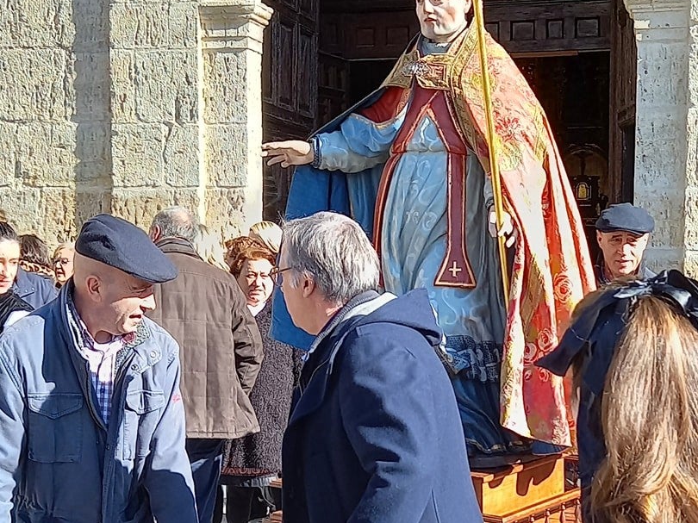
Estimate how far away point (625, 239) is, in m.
4.691
